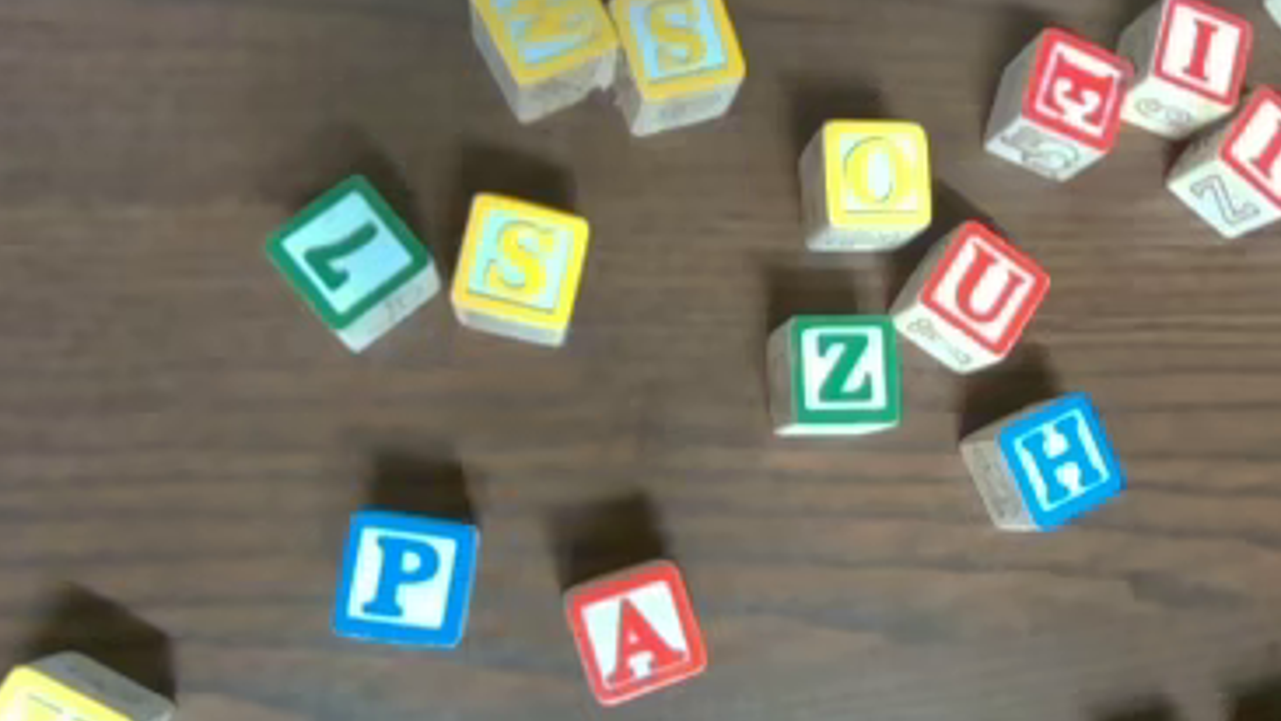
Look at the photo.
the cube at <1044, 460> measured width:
40 millimetres
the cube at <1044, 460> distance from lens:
320 millimetres
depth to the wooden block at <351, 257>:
281 millimetres
